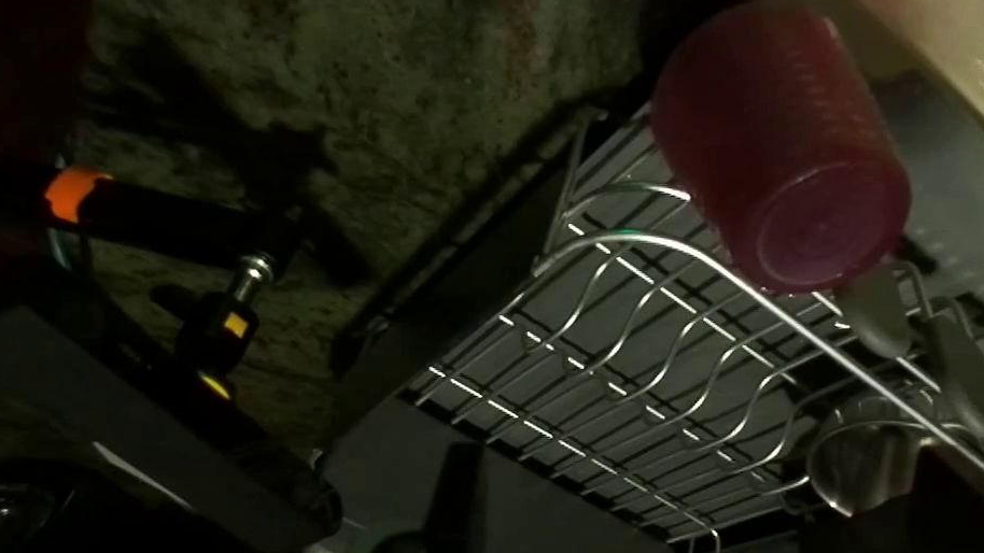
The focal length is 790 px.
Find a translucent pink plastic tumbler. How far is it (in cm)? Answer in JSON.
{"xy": [769, 130], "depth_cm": 24.2}
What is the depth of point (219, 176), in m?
0.506
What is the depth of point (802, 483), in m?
0.537
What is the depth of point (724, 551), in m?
0.635
